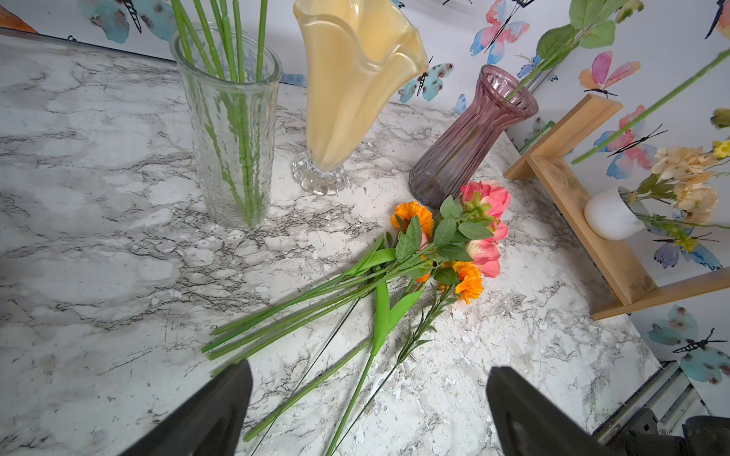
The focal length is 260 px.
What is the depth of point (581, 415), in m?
0.405
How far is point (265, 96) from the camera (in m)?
0.212
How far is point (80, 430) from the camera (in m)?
0.212
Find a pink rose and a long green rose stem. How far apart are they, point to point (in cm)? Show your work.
Pink rose: pixel (485, 195), depth ≈ 42.5 cm
Long green rose stem: pixel (629, 125), depth ≈ 60.0 cm
Offset across the image ≈ 45.6 cm
Depth offset = 60.0 - 42.5 = 17.5 cm
Distance = √(offset across the image² + depth offset²) = √(45.6² + 17.5²) = 48.8 cm
